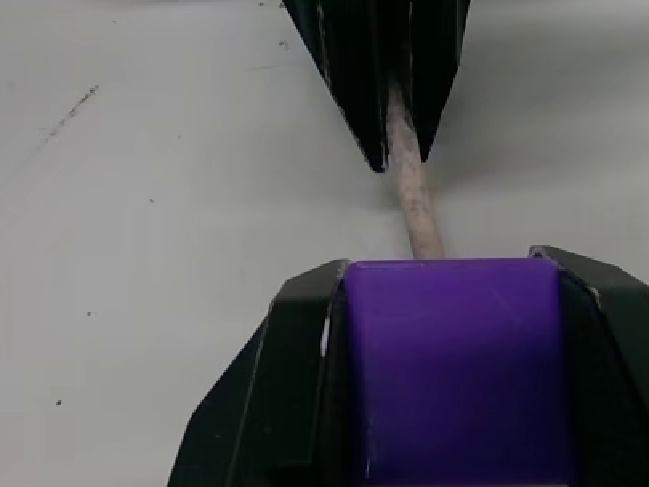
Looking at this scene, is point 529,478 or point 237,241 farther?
point 237,241

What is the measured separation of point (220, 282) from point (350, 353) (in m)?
0.039

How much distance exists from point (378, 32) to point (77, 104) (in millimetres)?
72

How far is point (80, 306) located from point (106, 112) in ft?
0.137

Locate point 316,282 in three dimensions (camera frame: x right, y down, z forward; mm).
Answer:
(-1, 5, 84)

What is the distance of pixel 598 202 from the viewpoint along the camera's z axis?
0.110 metres

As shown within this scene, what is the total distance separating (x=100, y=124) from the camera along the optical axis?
0.130 metres

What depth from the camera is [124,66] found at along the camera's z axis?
136 millimetres

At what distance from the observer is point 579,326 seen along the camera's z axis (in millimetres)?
73

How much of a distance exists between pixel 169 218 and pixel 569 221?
0.073 metres

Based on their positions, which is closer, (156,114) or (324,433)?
(324,433)

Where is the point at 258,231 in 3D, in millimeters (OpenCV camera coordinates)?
(-12, -2, 114)

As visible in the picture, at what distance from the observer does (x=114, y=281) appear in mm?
114

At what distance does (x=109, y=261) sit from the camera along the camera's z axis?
0.116 m

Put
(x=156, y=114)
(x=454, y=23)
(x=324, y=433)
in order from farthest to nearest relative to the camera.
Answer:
1. (x=156, y=114)
2. (x=454, y=23)
3. (x=324, y=433)

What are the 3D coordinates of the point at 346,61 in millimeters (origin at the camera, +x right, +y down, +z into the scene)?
(3, -27, 92)

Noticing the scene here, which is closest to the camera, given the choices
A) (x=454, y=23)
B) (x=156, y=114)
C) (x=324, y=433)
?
(x=324, y=433)

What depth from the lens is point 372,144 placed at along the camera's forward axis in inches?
4.01

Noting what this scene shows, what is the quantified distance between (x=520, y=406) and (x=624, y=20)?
0.093m

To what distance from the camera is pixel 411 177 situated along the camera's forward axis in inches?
4.14

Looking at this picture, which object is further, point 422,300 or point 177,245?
point 177,245

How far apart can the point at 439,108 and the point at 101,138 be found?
0.069 metres

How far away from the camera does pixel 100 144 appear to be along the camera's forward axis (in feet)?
0.419
